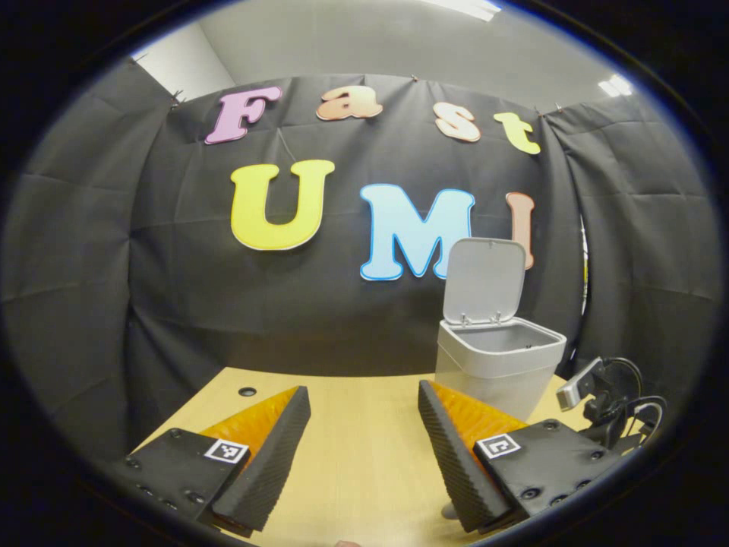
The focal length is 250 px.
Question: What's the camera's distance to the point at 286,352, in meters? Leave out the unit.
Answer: 0.734

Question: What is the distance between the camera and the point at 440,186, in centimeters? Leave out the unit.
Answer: 76.8

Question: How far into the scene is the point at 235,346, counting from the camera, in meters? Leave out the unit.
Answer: 0.718

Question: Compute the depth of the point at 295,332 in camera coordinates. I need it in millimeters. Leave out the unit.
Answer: 734

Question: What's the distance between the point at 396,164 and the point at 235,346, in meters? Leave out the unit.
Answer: 0.897

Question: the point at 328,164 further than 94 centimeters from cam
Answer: no

